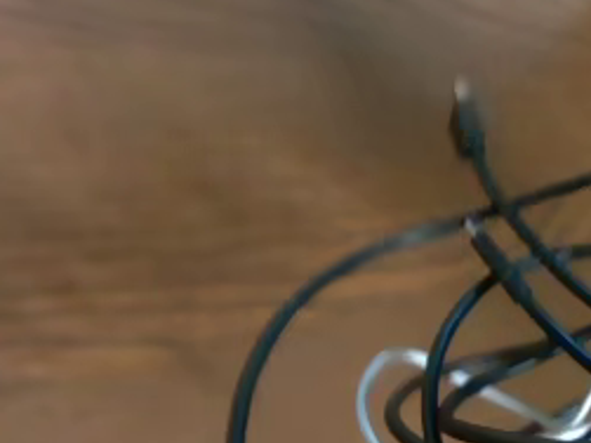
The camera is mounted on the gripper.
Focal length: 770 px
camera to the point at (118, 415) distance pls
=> 0.396 meters
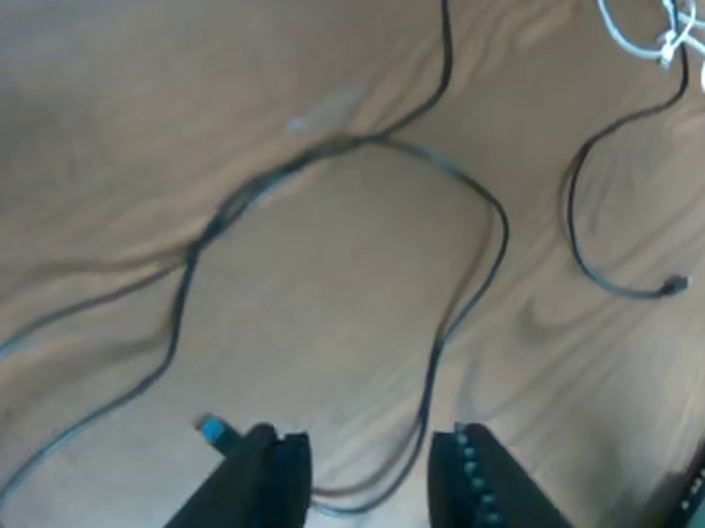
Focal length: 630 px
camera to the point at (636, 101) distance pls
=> 0.650 meters
